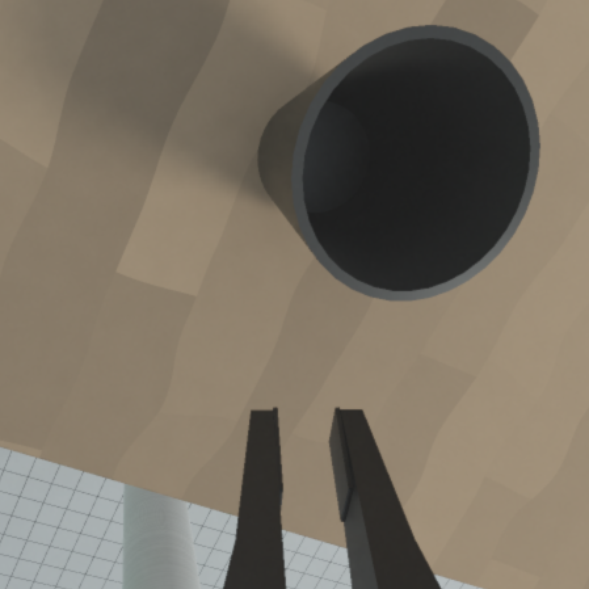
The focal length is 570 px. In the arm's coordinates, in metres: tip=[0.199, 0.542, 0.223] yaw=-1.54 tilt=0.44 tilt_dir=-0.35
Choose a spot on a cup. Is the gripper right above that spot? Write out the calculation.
Cup: pixel (407, 162)
Where the gripper would land: (214, 273)
Offset right in the image: about 0.070 m
Offset up in the image: about 0.048 m
Image right, in the arm's axes = (cos(yaw), sin(yaw)) = (cos(-1.54), sin(-1.54)) = (0.031, -1.000)
Image up, in the arm's axes = (-sin(yaw), cos(yaw)) = (1.000, 0.031)
Move = offset right * image right + offset up * image up = 0.070 * (0.031, -1.000) + 0.048 * (1.000, 0.031) = (0.050, -0.069) m
Goal = tip + move = (0.199, 0.542) + (0.050, -0.069) = (0.249, 0.473) m
Distance to move = sqrt(0.050^2 + (-0.069)^2) = 0.085 m
Lined up (within 0.02 m)? 0.085 >= 0.02, so no
